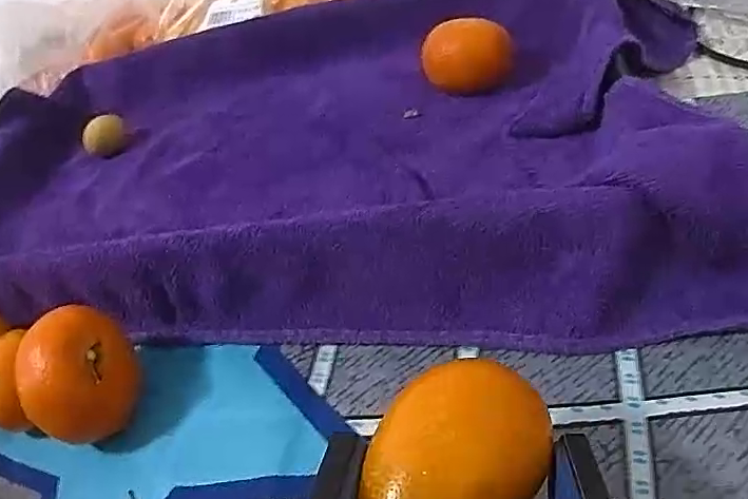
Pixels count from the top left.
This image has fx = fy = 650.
- In a horizontally flipped copy of this photo, which side would the oval orange fruit located at x=466, y=52 be on compared with the small orange located at x=79, y=370, left or right?
- left
- If the oval orange fruit located at x=466, y=52 and the small orange located at x=79, y=370 were slid sideways until both sat on one line of sight from the camera, which would block the view of the other, the oval orange fruit located at x=466, y=52 or the small orange located at x=79, y=370?
- the small orange
- Suppose the lens is sharp at the distance of the small orange located at x=79, y=370. Is the oval orange fruit located at x=466, y=52 blurry from being behind the focus or in front of the focus?
- behind the focus
- Rotate the picture 90 degrees clockwise: which edge, bottom or top, is the small orange located at x=79, y=370 now closer to?
- top
